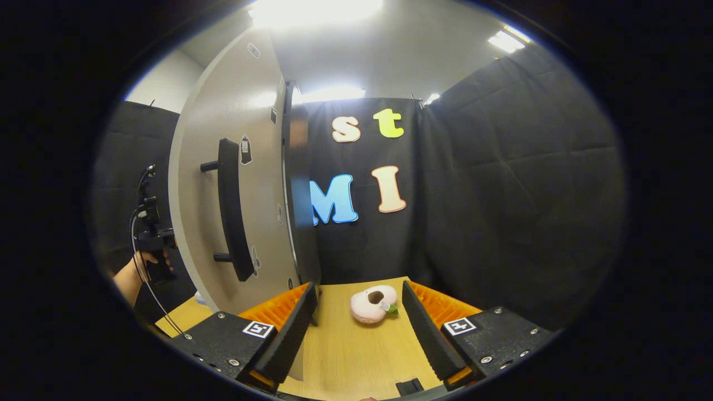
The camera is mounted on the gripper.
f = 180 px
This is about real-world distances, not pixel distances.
1. Calculate the distance from the spot at pixel (349, 129) to the spot at pixel (369, 107).
It comes to 0.251 meters.
2. Compute the depth of the spot at pixel (391, 289) in camera coordinates.
Around 0.582 meters.
3. How far off is the spot at pixel (369, 107) from whoever took this picture?
Depth: 1.017 meters.
4. Could you estimate how far the spot at pixel (386, 220) is from the camera?
The depth is 0.932 meters.
5. I'd like the distance from the camera to the spot at pixel (367, 144).
It's 0.977 meters away.
6. How far into the scene is the spot at pixel (400, 251), counting from the camera?
About 0.921 meters from the camera.
7. Depth to the spot at pixel (349, 129), please.
Approximately 0.985 meters.
8. Find the depth of the spot at pixel (425, 115).
Its depth is about 0.949 meters.
